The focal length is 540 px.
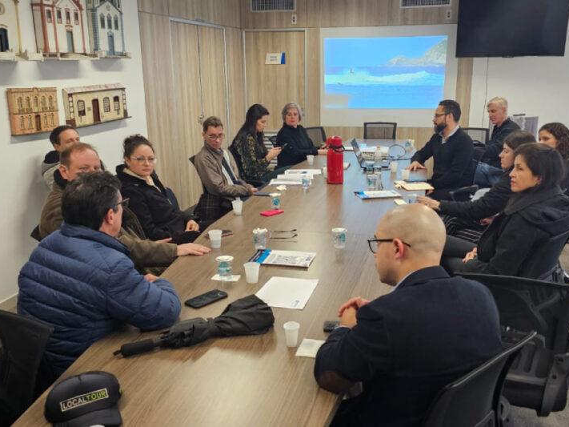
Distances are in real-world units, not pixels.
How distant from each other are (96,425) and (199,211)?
3.28 m

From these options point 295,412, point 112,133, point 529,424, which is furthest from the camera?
point 112,133

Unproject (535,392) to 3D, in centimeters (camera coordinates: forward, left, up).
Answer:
(211, -100, -71)

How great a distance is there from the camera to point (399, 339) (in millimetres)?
1415

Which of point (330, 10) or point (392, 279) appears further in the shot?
point (330, 10)

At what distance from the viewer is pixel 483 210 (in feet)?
12.1

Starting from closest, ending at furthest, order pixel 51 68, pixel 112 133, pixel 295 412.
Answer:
1. pixel 295 412
2. pixel 51 68
3. pixel 112 133

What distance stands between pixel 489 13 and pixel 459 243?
5190 mm

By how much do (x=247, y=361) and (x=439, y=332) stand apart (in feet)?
2.32

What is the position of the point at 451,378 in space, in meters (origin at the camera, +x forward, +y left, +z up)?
(1.44, -0.45, -0.45)

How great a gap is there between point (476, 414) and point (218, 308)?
110 centimetres

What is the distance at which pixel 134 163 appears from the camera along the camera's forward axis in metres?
3.55

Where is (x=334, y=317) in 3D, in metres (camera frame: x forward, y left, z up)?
(2.13, -0.20, -0.42)

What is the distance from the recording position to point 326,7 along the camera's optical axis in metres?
8.30

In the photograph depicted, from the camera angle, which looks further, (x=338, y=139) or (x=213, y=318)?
(x=338, y=139)

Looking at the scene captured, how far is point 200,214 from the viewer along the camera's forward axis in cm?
468

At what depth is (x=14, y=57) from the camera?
3.95 metres

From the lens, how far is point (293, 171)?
5.29m

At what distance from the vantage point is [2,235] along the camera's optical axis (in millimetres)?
4101

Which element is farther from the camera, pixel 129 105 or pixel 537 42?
pixel 537 42

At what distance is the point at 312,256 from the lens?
282 centimetres

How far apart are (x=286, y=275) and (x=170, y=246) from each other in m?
0.76

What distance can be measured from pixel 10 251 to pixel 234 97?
493 centimetres
